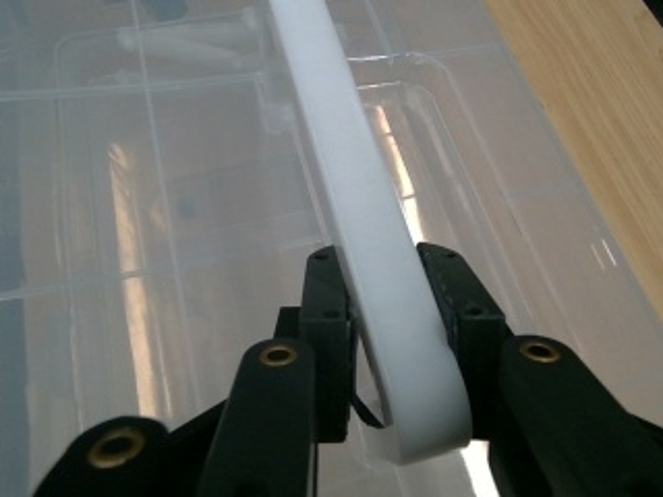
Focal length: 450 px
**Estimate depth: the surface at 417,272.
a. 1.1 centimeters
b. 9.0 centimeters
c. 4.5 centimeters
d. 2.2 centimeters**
b

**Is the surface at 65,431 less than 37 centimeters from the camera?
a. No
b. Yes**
b

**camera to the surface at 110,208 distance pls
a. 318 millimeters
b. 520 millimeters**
a

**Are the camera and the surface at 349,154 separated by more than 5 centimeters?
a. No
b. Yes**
b

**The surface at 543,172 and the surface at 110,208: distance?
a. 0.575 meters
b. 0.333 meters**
b

